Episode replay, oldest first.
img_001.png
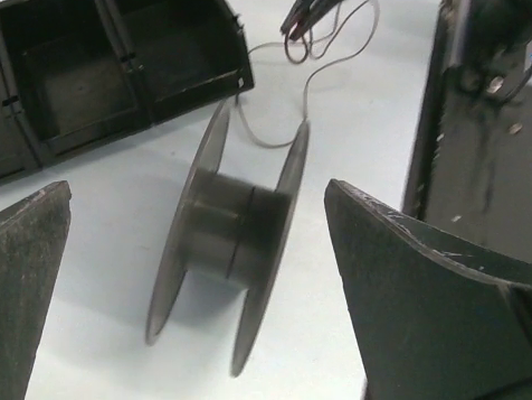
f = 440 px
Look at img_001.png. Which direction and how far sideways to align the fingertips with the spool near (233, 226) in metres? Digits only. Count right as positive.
+0.024
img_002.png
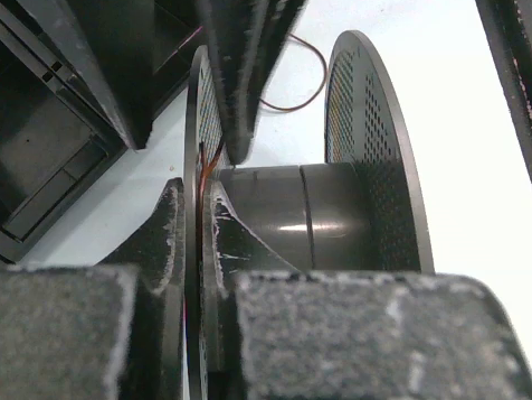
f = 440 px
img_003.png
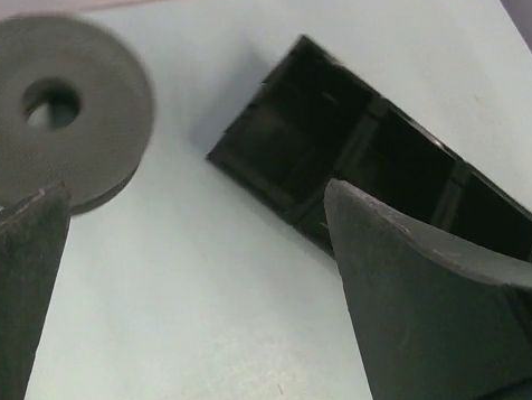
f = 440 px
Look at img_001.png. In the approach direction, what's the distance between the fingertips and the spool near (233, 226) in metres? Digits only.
0.073
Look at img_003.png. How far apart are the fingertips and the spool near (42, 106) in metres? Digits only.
0.350
